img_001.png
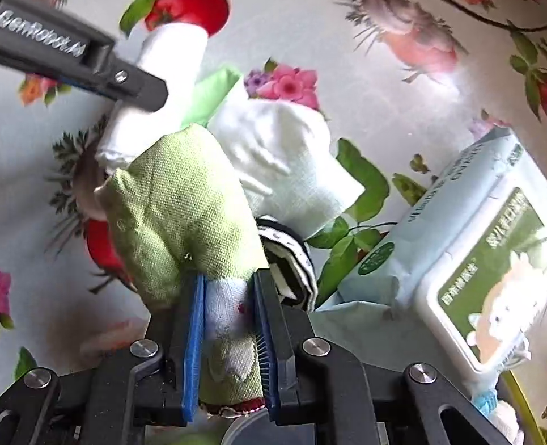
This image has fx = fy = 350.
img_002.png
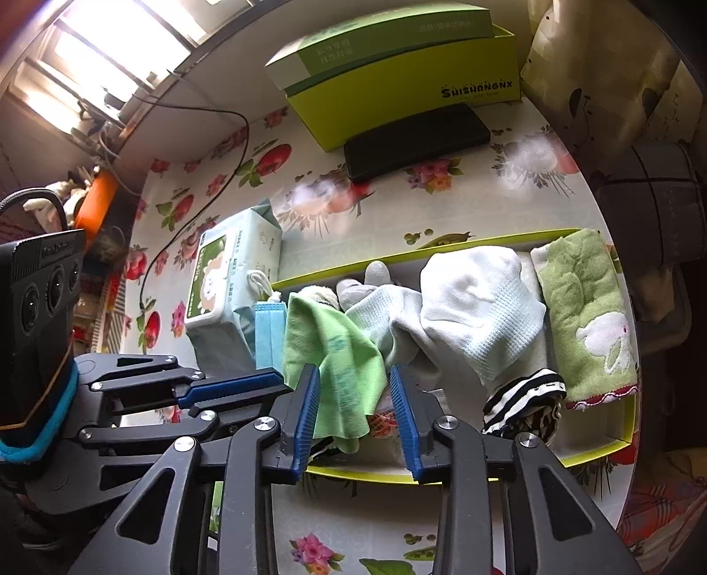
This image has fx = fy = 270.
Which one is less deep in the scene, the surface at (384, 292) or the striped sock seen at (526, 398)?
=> striped sock seen at (526, 398)
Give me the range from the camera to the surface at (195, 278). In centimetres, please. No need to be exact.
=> 24
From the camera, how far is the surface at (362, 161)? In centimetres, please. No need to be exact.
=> 27
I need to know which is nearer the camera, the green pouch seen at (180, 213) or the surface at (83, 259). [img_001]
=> green pouch seen at (180, 213)
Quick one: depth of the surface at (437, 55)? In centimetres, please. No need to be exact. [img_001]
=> 24
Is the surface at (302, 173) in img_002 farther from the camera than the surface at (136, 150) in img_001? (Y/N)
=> Y.
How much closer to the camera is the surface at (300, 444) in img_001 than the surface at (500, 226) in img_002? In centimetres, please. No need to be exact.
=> 6
